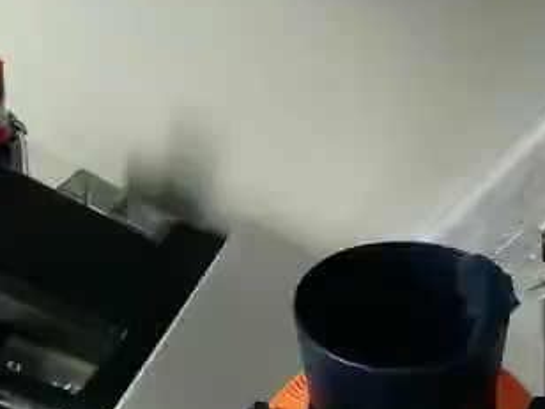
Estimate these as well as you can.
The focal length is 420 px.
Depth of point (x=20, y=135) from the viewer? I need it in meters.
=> 0.654 meters.
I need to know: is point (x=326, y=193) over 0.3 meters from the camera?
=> Yes
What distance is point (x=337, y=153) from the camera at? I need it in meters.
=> It's 0.577 meters away.
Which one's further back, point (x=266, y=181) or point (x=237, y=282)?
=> Point (x=266, y=181) is further.
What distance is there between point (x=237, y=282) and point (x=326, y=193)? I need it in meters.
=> Close to 0.182 meters.
